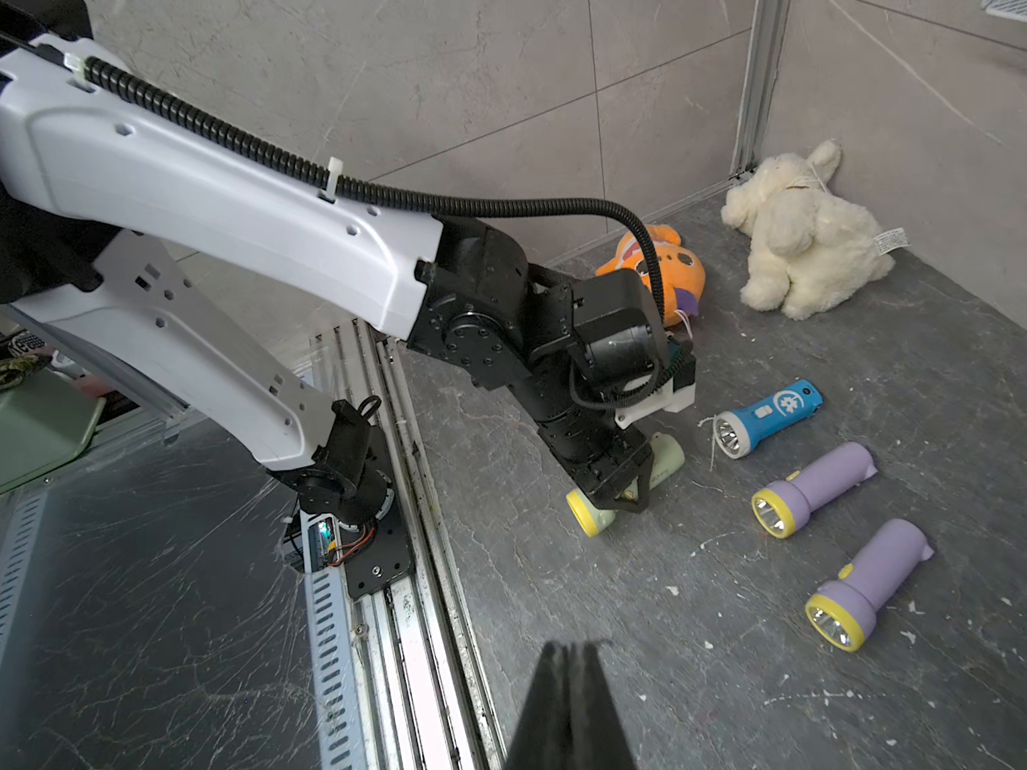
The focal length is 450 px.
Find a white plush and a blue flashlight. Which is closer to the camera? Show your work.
White plush: pixel (815, 258), depth: about 54.4 cm
Blue flashlight: pixel (743, 426), depth: about 46.7 cm
Compare the depths: 46.7 < 54.4
Closer: blue flashlight
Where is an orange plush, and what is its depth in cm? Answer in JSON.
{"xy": [681, 266], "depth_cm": 55.2}
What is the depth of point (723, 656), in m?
0.398
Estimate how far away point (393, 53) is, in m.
0.521
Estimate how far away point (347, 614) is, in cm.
46.8
